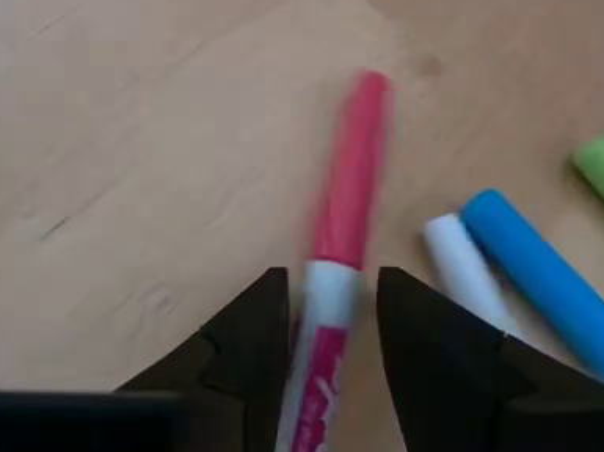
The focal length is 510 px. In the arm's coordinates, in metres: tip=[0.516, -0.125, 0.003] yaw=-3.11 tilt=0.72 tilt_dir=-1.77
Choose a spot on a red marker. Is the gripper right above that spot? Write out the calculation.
Red marker: at (347, 184)
Where the gripper would land: (316, 291)
Offset right in the picture ≈ 0.006 m
Offset up in the picture ≈ 0.022 m
Picture right, in the arm's axes = (cos(yaw), sin(yaw)) = (cos(-3.11), sin(-3.11)) = (-1.000, -0.032)
Picture up, in the arm's axes = (-sin(yaw), cos(yaw)) = (0.032, -1.000)
Move = offset right · picture right + offset up · picture up = 0.006 · (-1.000, -0.032) + 0.022 · (0.032, -1.000) = (-0.005, -0.022) m
New position = tip + move = (0.516, -0.125) + (-0.005, -0.022) = (0.511, -0.147) m
Distance to move = √((-0.005)² + (-0.022)²) = 0.023 m
Lined up (within 0.02 m)? 0.023 ≥ 0.02, so no
